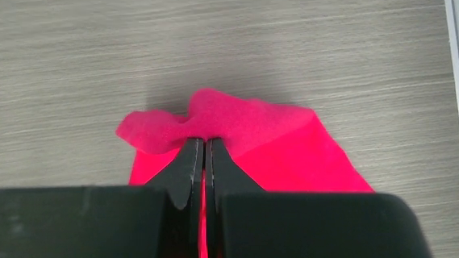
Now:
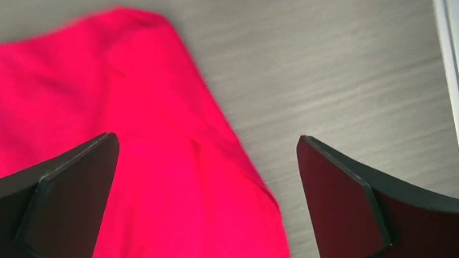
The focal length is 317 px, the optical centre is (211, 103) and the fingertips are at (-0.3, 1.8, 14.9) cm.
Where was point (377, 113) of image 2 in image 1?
[390, 114]
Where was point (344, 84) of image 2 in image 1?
[364, 82]
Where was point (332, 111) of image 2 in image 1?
[351, 104]
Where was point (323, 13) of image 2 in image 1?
[352, 19]
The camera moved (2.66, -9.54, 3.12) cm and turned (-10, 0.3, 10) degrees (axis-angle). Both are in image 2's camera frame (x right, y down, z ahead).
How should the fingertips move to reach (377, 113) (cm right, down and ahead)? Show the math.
Match in image 1: (390, 114)
Lens distortion: small
Without the rotation = (390, 114) rotated by (10, -0.3, -10) degrees = (385, 27)
Shift in y = 27 - 113 = -86 px
Pixels from centre = 27 - 103 = -76 px
Depth = (focal length × move down - pixels from centre × move ahead) / shift = (317 × (-9.54) - (-76) × 3.12) / (-86) = (-3024.18 - (-237.12)) / (-86) = -2787.06 / (-86) = 32.4 cm
Right of the camera ≈ 17.2 cm
Down from the camera ≈ 1.0 cm
From the fingertips = (right, down, depth) - fingertips = (17.2, 1.0, 32.4) - (-0.3, 1.8, 14.9) = (17.5, -0.8, 17.5) cm
Would the fingertips close on that exact spot? no
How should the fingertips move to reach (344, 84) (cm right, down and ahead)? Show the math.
Match in image 1: (364, 82)
Lens distortion: small
Without the rotation = (364, 82) rotated by (10, -0.3, -10) degrees = (356, -2)
Shift in y = -2 - 84 = -86 px
Pixels from centre = -2 - 103 = -105 px
Depth = (focal length × move down - pixels from centre × move ahead) / shift = (317 × (-9.54) - (-105) × 3.12) / (-86) = (-3024.18 - (-327.6)) / (-86) = -2696.58 / (-86) = 31.4 cm
Right of the camera ≈ 13.3 cm
Down from the camera ≈ -1.9 cm
From the fingertips = (right, down, depth) - fingertips = (13.3, -1.9, 31.4) - (-0.3, 1.8, 14.9) = (13.6, -3.7, 16.5) cm
Would the fingertips close on that exact spot? no
